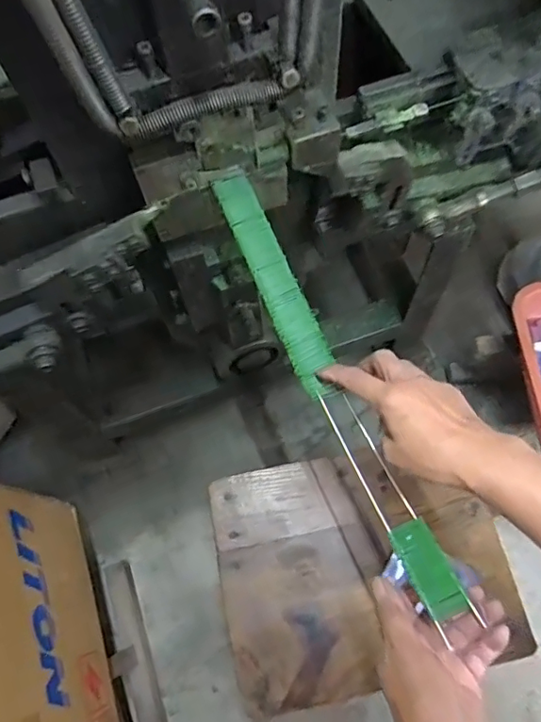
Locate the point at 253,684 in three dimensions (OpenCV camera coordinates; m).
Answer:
(-0.018, 0.339, 0.557)

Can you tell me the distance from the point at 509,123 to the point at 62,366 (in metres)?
0.832

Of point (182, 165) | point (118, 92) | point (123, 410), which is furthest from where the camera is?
point (123, 410)

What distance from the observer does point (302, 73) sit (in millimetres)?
407

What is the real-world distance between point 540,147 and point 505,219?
2.457 ft

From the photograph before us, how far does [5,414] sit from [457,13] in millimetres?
986

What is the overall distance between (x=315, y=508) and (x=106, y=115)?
1.529 feet

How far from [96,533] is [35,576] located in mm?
447

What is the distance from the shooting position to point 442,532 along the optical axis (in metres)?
0.614

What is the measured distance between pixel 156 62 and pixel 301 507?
0.479m

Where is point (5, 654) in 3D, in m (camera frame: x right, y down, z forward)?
(-0.255, 0.282, 0.512)

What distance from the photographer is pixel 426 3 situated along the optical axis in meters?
0.628

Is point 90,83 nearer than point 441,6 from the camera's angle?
Yes

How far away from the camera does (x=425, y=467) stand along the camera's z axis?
0.373m

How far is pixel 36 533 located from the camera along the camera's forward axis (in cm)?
67.7

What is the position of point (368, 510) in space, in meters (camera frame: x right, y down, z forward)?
(0.116, 0.177, 0.630)

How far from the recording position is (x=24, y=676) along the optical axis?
0.532 metres

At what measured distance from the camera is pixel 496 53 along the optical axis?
53.2 centimetres

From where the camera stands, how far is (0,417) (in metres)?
1.033

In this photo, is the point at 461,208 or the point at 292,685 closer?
the point at 292,685

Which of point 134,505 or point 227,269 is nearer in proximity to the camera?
point 227,269

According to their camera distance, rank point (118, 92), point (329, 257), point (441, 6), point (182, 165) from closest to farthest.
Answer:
point (118, 92) < point (182, 165) < point (441, 6) < point (329, 257)

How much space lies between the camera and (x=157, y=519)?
1.060 m
